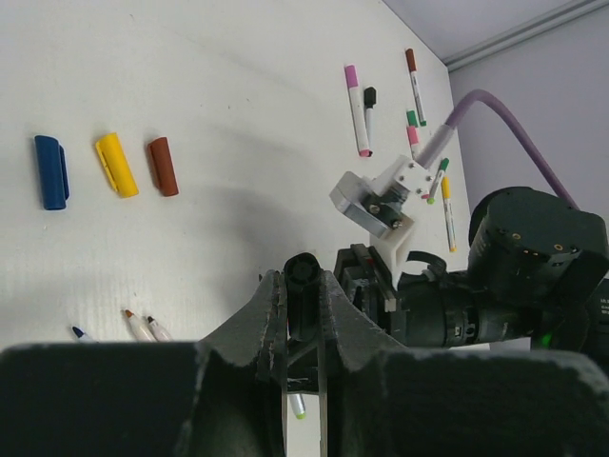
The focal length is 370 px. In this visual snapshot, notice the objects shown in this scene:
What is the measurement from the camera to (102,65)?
0.822 ft

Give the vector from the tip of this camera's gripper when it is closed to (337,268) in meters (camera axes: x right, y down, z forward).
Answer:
(0.024, 0.009, 0.132)

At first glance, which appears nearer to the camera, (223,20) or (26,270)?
(26,270)

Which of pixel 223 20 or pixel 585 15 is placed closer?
pixel 223 20

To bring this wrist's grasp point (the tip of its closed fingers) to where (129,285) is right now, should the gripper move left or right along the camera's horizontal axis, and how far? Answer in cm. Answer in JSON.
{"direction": "left", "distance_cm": 11.4}

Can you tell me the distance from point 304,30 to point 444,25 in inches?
17.60

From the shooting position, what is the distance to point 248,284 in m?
0.316

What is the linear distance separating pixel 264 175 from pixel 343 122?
173 mm

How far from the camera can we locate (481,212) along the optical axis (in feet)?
0.863

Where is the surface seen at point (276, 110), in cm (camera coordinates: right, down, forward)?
(-2.9, -12.3, 37.9)

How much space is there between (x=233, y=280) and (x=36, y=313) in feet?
0.446

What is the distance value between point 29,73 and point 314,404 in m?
0.336

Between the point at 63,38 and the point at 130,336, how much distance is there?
7.64 inches

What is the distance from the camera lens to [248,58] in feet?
1.180

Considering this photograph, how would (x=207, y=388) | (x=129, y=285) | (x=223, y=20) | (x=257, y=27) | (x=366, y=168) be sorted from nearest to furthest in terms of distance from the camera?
(x=207, y=388) < (x=129, y=285) < (x=223, y=20) < (x=257, y=27) < (x=366, y=168)

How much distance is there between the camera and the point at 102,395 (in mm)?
31

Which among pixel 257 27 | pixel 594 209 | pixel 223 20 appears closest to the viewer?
pixel 223 20

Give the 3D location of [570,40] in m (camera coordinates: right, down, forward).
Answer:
(0.528, -0.381, 0.734)

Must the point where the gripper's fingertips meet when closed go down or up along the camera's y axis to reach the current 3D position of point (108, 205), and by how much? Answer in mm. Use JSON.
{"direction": "up", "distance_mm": 36}

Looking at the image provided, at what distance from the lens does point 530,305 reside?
0.248 meters

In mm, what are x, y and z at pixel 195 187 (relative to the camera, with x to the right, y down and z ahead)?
(-85, -35, 291)

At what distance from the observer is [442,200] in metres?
0.684

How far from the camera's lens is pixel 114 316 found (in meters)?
0.231

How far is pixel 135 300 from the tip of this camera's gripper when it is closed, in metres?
0.147

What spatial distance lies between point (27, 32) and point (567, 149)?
0.852m

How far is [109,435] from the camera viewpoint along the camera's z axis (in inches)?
1.15
